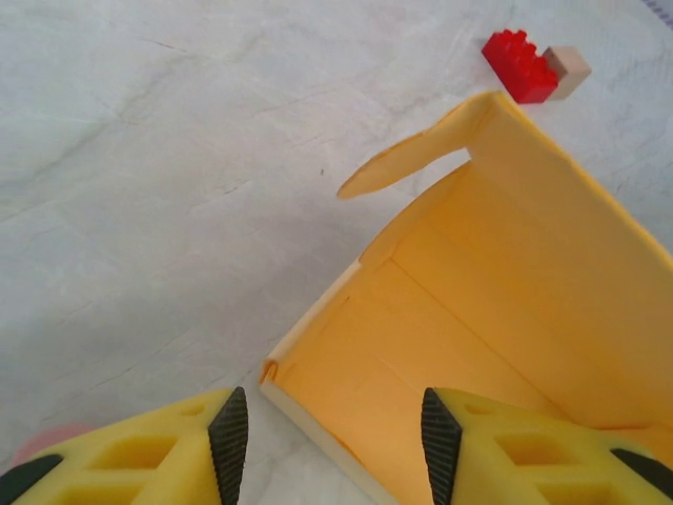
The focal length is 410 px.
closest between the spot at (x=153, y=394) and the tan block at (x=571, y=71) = spot at (x=153, y=394)
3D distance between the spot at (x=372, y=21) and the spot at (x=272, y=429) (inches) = 12.3
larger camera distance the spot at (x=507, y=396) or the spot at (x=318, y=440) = spot at (x=507, y=396)
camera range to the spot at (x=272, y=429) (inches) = 6.9
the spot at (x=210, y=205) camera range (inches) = 8.5
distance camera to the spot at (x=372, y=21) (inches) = 13.1
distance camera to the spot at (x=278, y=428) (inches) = 7.0
